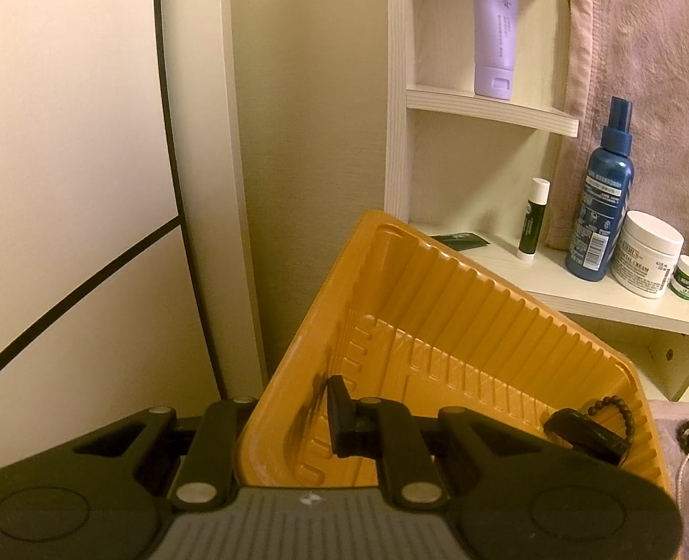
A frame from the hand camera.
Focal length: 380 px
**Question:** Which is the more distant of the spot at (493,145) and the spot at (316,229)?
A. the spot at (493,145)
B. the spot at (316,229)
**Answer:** B.

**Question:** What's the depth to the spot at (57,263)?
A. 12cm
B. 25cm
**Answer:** B.

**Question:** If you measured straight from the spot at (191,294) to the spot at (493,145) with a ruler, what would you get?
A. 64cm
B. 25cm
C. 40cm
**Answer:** C.

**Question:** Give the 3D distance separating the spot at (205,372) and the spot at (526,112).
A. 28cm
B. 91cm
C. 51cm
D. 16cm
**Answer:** C.

